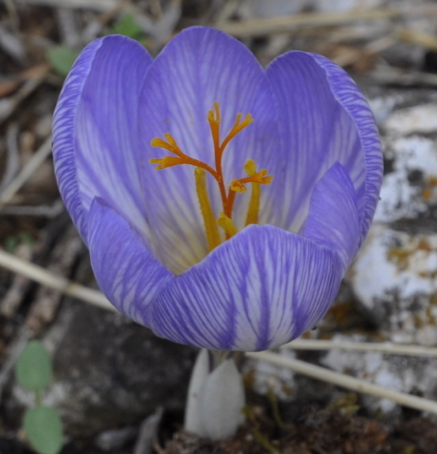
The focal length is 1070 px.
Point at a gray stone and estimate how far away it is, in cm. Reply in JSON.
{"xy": [111, 370], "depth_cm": 17.9}
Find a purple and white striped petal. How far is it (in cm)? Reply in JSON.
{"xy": [187, 121], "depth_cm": 16.2}
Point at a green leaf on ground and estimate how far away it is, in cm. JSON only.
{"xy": [34, 367], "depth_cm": 16.8}
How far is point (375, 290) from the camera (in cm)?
17.4
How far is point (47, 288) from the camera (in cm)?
19.4
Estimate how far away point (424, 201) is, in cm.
18.1
